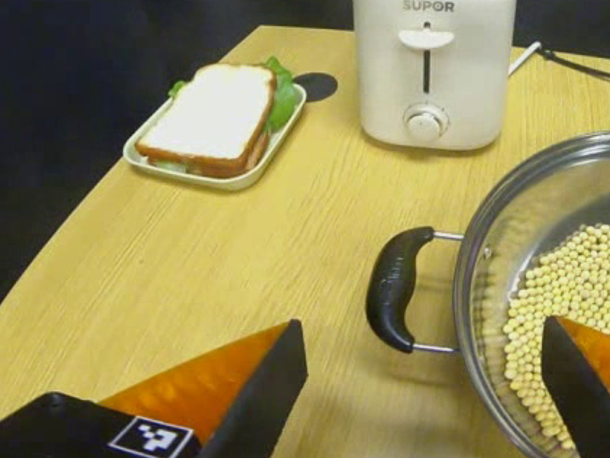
Point (125,216) is at a depth of 34.7 centimeters.
Point (416,441) is at a depth of 21.4 centimeters.
Point (284,450) is at a depth of 22.2 centimeters.
Point (70,23) is at a depth of 50.1 centimeters.
Point (189,277) is at a depth of 30.5 centimeters.
